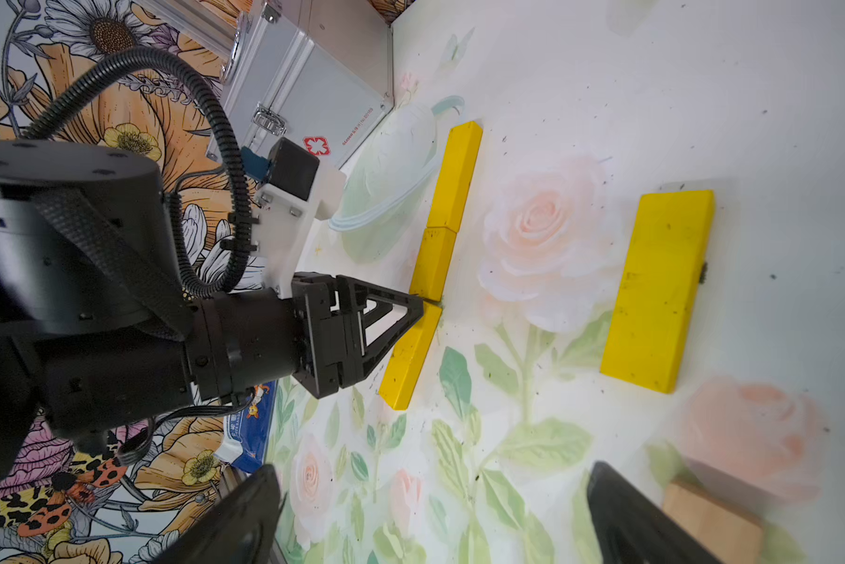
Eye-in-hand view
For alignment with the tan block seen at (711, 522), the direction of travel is right.
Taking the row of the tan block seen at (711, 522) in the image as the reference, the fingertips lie above it.
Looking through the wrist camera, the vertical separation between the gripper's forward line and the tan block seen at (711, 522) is 2 inches down.
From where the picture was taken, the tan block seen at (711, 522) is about 5 inches away.
